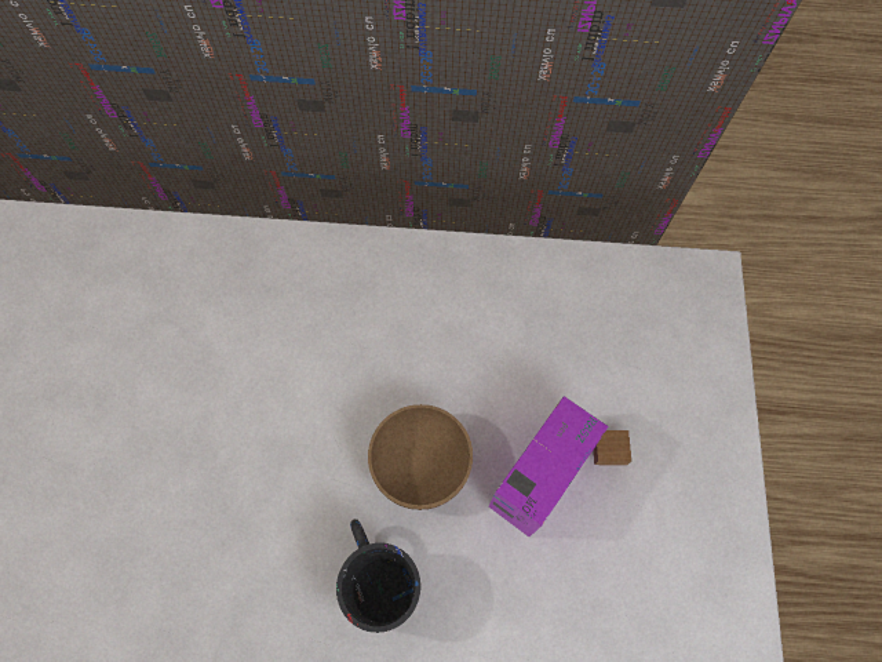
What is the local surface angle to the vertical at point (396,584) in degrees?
Roughly 90 deg
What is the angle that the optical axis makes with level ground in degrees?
Roughly 67 deg
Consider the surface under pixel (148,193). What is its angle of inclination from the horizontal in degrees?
Roughly 90 deg
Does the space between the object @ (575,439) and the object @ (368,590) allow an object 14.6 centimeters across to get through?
No
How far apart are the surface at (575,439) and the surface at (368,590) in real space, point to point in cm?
Roughly 25.9 centimeters
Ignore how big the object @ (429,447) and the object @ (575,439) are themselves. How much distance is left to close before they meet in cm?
Roughly 3.1 centimeters
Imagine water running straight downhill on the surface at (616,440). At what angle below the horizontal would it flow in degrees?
Roughly 0 deg
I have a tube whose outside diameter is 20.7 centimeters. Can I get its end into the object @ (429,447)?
No
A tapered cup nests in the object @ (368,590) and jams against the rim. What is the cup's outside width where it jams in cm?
Roughly 6.8 centimeters
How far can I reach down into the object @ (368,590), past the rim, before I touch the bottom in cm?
Roughly 7.2 centimeters
